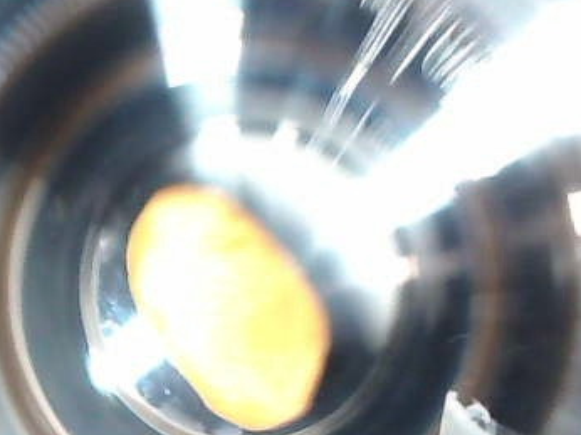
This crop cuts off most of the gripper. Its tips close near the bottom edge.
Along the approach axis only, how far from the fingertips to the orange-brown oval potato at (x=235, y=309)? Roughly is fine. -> The orange-brown oval potato at (x=235, y=309): 13cm.
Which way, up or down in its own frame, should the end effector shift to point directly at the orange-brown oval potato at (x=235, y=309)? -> Go down.
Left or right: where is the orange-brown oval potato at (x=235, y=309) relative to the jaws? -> Right, judging by the image.
